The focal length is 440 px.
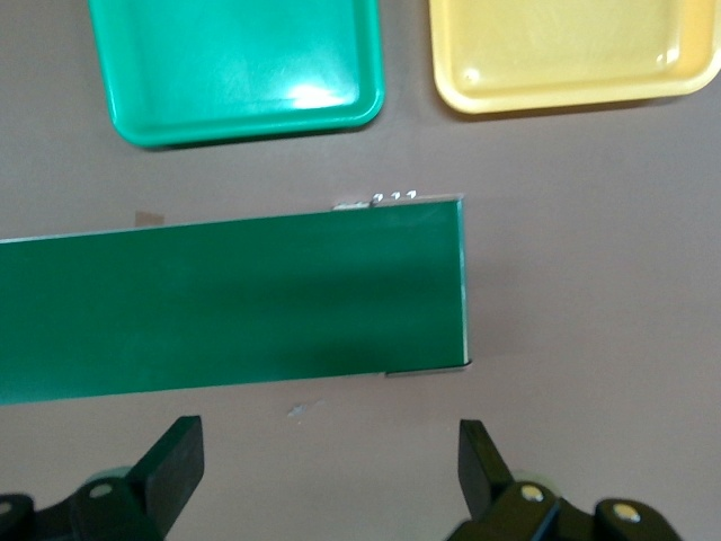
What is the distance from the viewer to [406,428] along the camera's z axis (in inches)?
19.18

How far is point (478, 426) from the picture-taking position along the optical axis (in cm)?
13.8

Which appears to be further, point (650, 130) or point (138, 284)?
point (650, 130)

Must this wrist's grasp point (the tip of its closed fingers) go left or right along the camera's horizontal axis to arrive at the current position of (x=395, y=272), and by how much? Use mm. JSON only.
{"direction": "right", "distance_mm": 39}

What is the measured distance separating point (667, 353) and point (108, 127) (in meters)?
0.629

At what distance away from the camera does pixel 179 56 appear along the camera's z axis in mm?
412

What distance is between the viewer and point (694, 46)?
40.4 centimetres

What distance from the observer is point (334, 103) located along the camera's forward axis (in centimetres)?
42.0

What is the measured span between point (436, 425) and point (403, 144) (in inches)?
12.02

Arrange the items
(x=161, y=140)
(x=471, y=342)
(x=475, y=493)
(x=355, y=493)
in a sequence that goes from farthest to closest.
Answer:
(x=355, y=493) → (x=471, y=342) → (x=161, y=140) → (x=475, y=493)

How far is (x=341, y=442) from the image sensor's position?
49.0cm

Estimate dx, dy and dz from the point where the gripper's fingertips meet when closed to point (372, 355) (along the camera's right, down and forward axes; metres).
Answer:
(0.019, 0.015, 0.231)

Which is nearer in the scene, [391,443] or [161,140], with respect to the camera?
[161,140]

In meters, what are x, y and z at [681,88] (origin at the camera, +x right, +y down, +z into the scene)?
(0.293, -0.169, 0.398)

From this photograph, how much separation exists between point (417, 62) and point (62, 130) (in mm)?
352

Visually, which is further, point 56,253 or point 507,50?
point 507,50

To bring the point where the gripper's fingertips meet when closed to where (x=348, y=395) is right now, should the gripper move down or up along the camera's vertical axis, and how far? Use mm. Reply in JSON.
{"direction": "down", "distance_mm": 75}

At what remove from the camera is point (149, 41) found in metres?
0.409

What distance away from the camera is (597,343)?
47.0 cm

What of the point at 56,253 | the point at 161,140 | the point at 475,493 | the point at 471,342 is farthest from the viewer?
the point at 471,342

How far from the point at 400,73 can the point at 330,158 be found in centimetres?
10.4

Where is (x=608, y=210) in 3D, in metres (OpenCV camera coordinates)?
(0.251, -0.064, 0.443)

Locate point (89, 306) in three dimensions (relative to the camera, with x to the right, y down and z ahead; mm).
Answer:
(-243, 30, 383)

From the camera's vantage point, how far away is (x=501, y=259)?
45.2 centimetres

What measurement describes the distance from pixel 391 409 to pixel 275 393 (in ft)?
0.423

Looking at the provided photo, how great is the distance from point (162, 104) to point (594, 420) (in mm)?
566

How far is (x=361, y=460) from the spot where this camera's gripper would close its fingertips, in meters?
0.365
